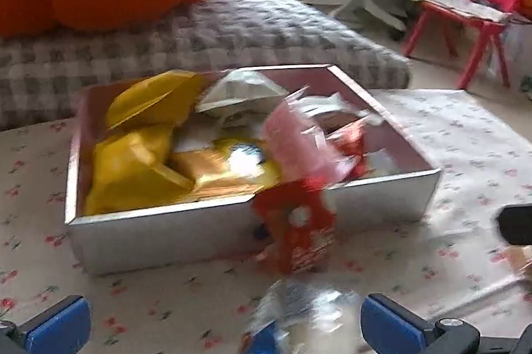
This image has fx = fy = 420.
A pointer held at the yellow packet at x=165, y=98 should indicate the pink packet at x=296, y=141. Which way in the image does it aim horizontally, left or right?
Right
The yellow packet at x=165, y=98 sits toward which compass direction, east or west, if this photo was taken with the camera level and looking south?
East
